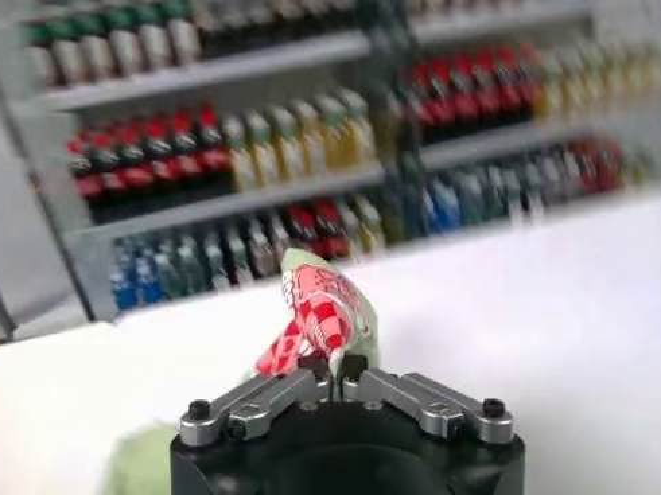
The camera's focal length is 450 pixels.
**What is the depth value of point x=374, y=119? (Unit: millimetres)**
Depth: 1304 millimetres.

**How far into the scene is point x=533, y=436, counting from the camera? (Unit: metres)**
About 0.357 metres from the camera.

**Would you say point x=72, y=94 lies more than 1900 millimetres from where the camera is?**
no

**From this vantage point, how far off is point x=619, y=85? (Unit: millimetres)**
It's roughly 1455 millimetres from the lens.

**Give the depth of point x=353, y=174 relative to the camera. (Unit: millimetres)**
I'd estimate 1320 millimetres.

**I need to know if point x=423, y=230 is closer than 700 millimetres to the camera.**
no

